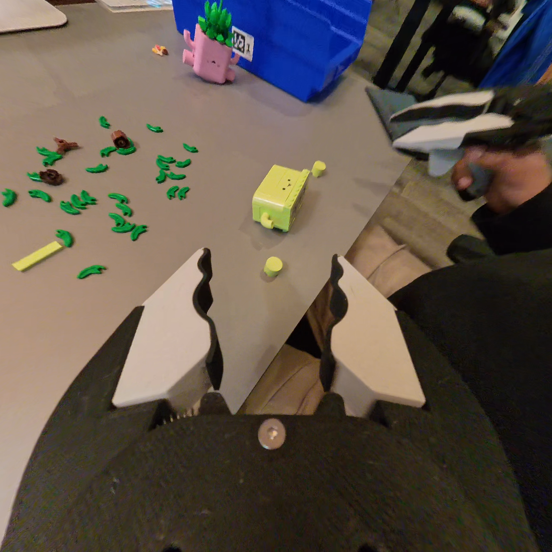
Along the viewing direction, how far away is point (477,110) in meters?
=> Approximately 0.257 m.
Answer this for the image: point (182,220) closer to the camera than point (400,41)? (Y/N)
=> Y
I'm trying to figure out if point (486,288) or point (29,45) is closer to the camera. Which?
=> Point (486,288) is closer.
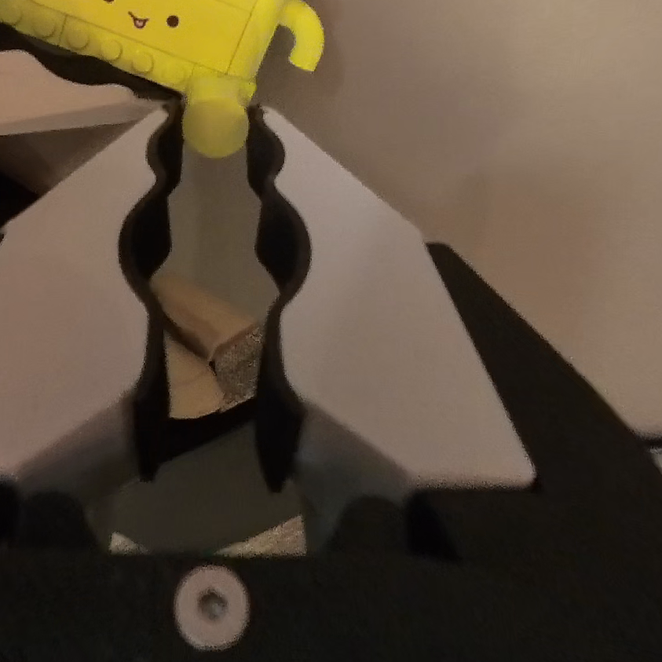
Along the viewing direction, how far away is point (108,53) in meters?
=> Approximately 0.131 m.
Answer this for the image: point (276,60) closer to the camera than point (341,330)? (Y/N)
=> N
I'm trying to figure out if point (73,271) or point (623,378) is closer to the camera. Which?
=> Point (73,271) is closer.
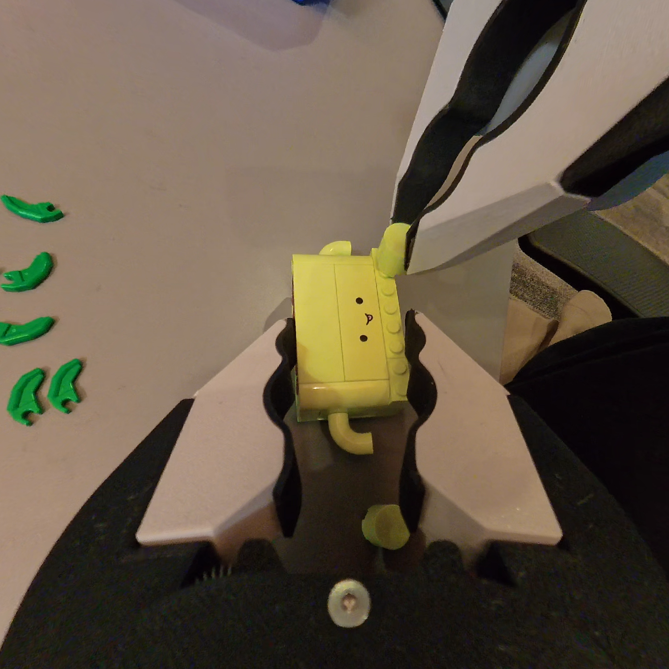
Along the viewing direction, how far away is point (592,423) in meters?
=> Approximately 0.168 m.
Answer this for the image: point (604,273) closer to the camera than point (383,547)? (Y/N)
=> N
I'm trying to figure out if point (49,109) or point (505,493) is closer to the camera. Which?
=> Point (505,493) is closer.
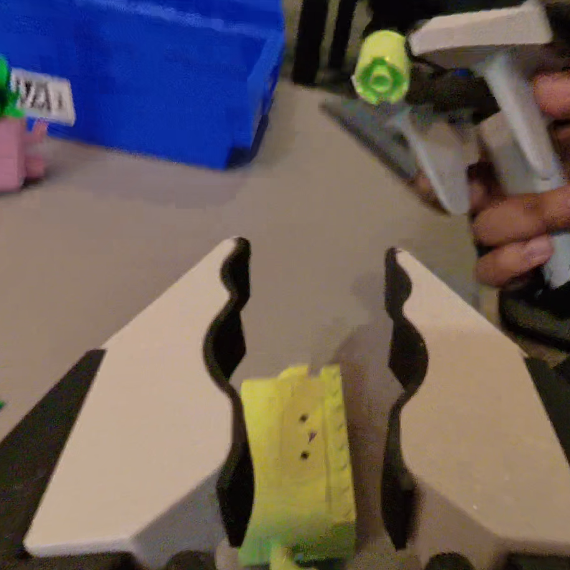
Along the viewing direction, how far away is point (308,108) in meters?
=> Approximately 0.522 m.
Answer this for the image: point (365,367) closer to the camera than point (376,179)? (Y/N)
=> Y
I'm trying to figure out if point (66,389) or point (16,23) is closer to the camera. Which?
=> Point (66,389) is closer.
